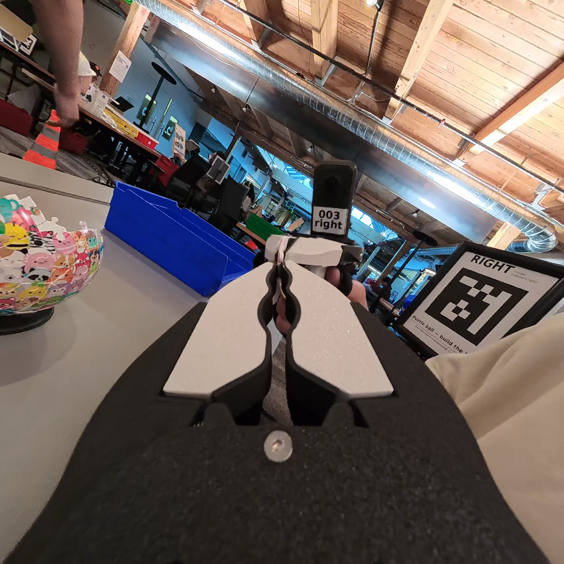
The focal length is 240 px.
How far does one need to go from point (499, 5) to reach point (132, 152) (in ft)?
15.493

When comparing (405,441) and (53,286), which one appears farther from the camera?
(53,286)

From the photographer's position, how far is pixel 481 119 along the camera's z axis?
3.074 m

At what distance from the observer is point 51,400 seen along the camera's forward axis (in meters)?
0.181

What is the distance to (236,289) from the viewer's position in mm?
102

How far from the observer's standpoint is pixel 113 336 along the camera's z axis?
0.268 meters

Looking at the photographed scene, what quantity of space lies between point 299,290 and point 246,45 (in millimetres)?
4998

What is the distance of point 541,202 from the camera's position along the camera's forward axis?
10.729 feet

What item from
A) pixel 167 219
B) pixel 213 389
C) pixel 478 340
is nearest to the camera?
pixel 213 389

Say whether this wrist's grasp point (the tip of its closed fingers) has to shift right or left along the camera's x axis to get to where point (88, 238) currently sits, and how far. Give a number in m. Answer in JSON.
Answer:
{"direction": "left", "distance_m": 0.170}

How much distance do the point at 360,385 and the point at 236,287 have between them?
62mm

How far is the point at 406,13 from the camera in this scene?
248.3 cm

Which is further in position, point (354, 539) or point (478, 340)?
point (478, 340)

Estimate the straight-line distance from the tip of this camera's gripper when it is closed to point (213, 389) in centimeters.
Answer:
9.0

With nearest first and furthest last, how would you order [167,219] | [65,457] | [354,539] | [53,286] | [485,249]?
[354,539]
[65,457]
[53,286]
[167,219]
[485,249]

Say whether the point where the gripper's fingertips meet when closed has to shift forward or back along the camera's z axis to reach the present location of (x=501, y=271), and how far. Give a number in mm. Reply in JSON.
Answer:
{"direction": "forward", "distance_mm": 401}

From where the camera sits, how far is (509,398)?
259 millimetres

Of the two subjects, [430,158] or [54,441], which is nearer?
[54,441]

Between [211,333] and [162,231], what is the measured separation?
0.461 meters

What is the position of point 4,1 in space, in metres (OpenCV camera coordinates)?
(-2.856, -2.880, 2.433)

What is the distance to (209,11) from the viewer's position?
151.08 inches

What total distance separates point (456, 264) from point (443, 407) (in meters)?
0.723

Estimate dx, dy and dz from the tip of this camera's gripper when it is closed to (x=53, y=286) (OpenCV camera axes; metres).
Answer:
(-0.184, 0.013, 0.049)

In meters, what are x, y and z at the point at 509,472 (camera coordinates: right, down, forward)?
(0.203, 0.170, 0.211)

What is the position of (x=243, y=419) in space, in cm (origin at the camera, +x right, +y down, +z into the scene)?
(-4.1, 14.9, 25.6)

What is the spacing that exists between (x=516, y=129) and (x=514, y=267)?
375.8 centimetres

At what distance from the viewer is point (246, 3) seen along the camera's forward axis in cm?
317.8
